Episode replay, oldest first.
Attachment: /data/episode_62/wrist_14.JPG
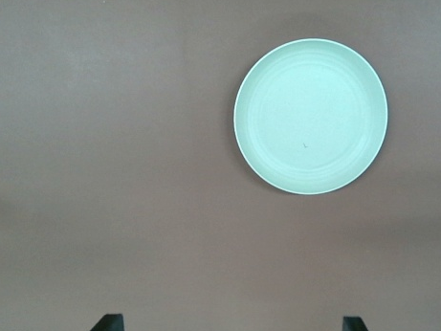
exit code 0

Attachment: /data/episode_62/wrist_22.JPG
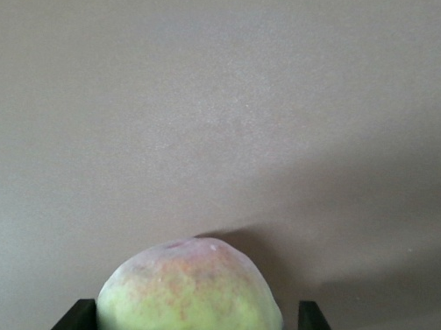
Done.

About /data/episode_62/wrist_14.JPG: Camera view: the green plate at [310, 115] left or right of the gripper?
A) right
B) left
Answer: A)
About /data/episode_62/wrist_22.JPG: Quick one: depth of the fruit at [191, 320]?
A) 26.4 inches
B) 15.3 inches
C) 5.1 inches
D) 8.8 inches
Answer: C)
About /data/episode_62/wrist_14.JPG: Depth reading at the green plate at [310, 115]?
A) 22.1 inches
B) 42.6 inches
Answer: A)
